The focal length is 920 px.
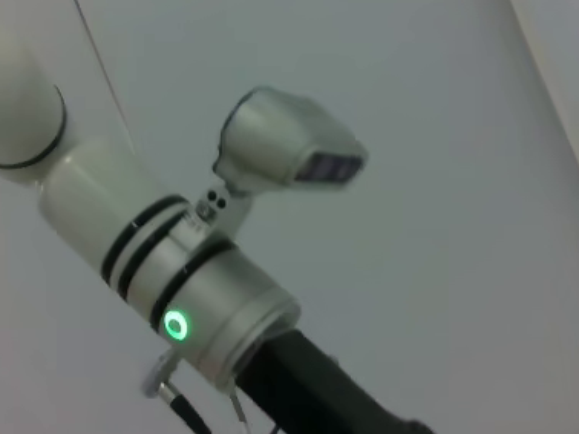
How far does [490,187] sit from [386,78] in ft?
0.449

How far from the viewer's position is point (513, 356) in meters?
0.843

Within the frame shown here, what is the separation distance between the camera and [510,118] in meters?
0.851

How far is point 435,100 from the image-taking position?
2.750 ft

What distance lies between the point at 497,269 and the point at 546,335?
0.074 meters

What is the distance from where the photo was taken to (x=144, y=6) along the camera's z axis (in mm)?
787

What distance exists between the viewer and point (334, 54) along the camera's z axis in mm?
821

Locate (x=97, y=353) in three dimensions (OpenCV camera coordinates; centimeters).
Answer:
(-16.1, 11.4, 77.4)

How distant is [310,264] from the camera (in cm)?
81.2

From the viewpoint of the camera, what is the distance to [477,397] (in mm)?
835

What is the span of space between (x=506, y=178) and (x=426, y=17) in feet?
0.533

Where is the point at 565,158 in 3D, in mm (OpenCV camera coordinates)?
(253, -53, 859)

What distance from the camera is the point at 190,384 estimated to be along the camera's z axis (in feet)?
2.611

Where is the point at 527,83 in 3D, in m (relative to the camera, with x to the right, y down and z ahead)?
(0.217, -0.122, 0.855)

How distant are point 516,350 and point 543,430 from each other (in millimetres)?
74

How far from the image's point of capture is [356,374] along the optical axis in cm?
81.9

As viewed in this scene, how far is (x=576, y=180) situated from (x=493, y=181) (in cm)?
7.9

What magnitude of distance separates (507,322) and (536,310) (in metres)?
0.030
